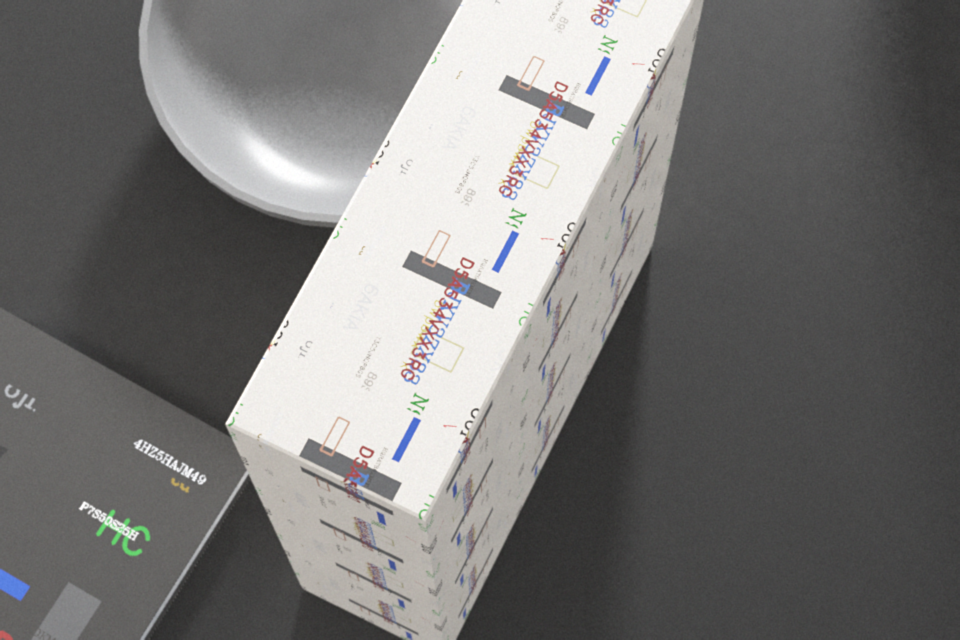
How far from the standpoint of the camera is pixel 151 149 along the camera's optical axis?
0.741m

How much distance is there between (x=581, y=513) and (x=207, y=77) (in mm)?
221

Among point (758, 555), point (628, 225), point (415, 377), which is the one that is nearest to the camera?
point (415, 377)

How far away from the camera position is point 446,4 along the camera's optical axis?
2.472ft

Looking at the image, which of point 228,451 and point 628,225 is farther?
point 228,451

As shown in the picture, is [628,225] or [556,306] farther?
[628,225]

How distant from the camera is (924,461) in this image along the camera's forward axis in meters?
0.697

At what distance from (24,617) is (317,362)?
23.0 cm

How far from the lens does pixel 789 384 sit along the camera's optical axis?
0.707m

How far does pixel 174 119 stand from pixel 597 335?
0.178 m

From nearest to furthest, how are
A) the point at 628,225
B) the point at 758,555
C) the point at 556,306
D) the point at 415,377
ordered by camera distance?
the point at 415,377 < the point at 556,306 < the point at 628,225 < the point at 758,555

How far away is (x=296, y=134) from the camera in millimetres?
738

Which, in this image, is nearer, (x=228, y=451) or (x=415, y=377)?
(x=415, y=377)

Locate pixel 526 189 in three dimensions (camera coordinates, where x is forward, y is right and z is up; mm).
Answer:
(508, 12, 35)

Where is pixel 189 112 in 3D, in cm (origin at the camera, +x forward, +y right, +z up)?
(72.3, -11.0, 7.9)

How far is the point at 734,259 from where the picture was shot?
72.4cm

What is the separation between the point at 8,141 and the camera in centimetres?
74.3

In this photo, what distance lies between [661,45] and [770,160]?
22.5 centimetres

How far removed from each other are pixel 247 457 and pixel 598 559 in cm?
20.8

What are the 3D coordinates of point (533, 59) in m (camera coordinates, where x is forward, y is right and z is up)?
(0.521, 0.015, 0.071)

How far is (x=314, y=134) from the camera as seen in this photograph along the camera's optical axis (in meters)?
0.738

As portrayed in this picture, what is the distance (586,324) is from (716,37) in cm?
18.0

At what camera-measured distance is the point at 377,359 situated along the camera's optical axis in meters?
0.493
